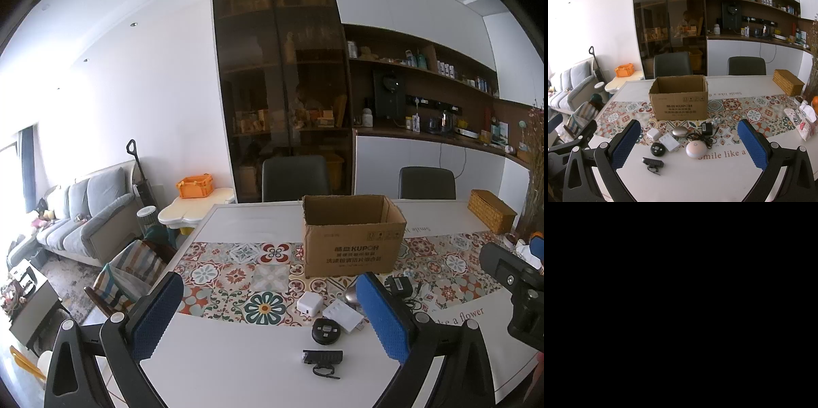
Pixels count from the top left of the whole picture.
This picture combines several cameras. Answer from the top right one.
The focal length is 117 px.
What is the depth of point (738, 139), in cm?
39.5
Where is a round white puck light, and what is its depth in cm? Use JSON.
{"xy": [695, 150], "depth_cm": 34.7}
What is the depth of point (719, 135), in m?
0.423
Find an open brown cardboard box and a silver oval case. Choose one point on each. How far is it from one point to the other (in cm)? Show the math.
Open brown cardboard box: at (679, 104), depth ≈ 46.2 cm
Silver oval case: at (680, 131), depth ≈ 42.9 cm
Offset in the image plane ≈ 10.3 cm
Depth offset = 46.2 - 42.9 = 3.3 cm
Straight-line distance = sqrt(offset in the image plane^2 + depth offset^2) = sqrt(10.3^2 + 3.3^2) = 10.8 cm
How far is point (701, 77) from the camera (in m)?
0.551
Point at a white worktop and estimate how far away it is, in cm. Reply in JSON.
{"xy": [706, 180], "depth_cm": 27.2}
